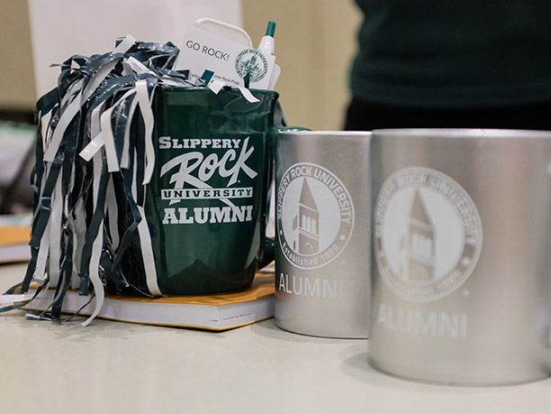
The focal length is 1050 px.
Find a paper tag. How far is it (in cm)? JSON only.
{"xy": [223, 59], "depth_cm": 56.2}
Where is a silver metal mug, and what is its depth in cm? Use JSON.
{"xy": [482, 256], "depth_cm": 43.5}
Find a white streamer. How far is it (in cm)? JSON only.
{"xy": [147, 129], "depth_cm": 53.1}
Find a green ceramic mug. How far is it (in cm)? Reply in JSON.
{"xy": [210, 188], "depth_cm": 54.3}
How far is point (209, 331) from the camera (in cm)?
53.0
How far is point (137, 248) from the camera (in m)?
0.544
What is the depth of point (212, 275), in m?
0.559
